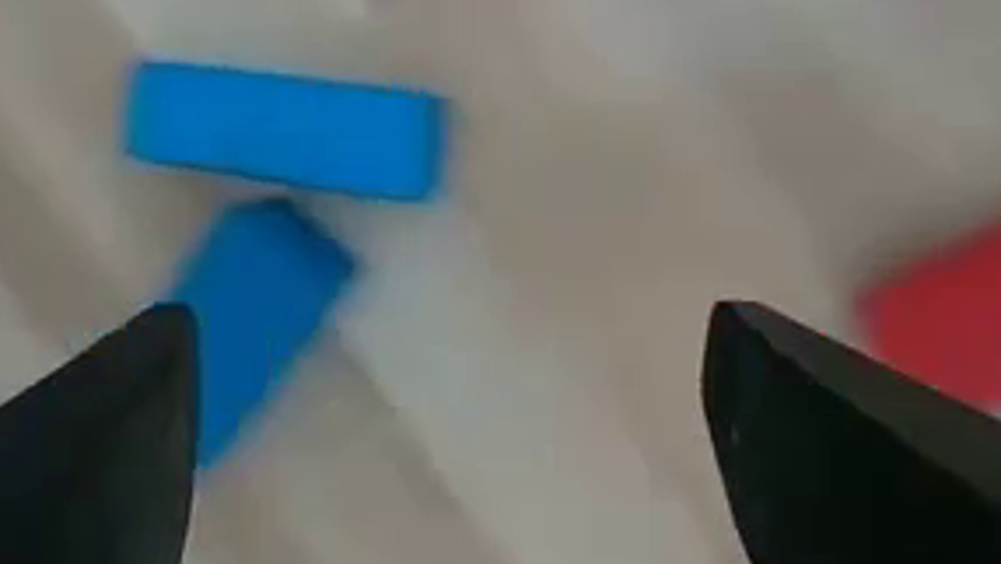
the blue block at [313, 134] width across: 0.023 metres
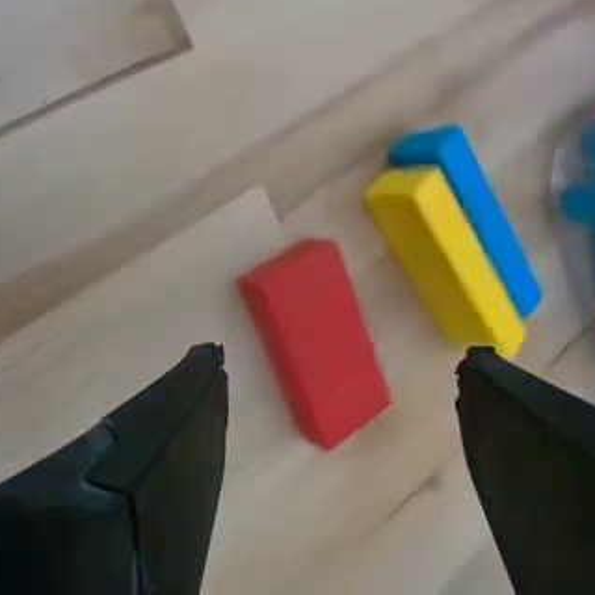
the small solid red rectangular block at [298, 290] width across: 0.031 metres
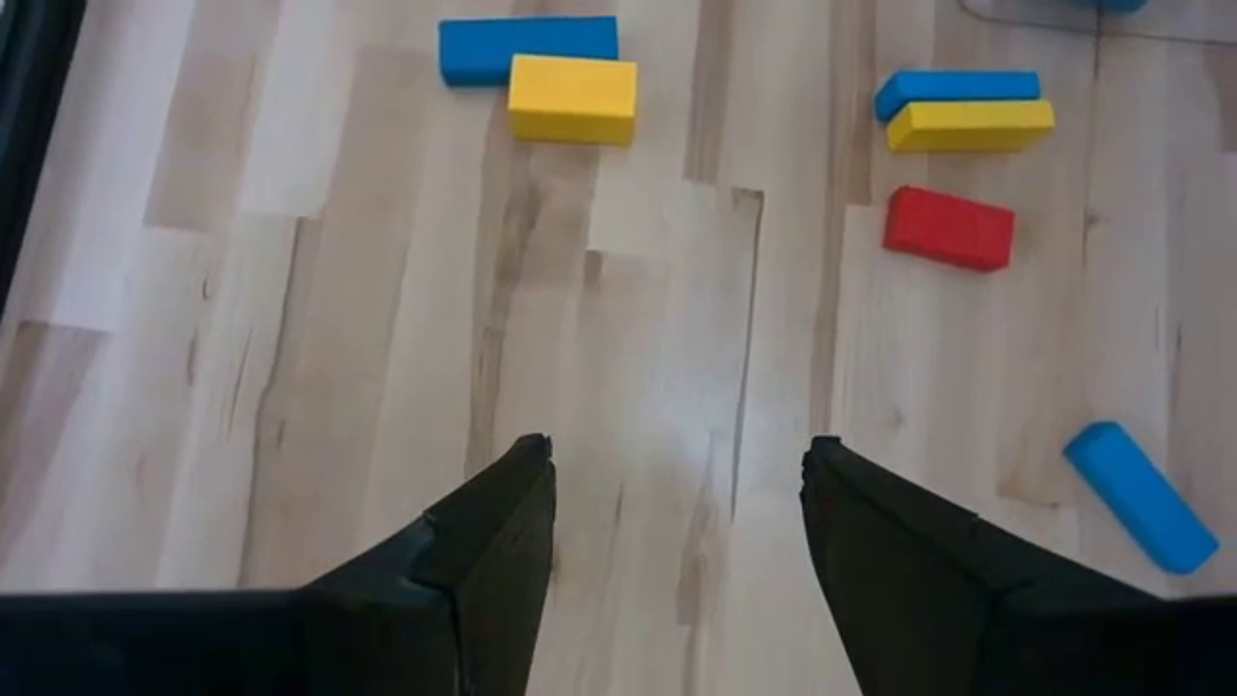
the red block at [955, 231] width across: 0.033 metres
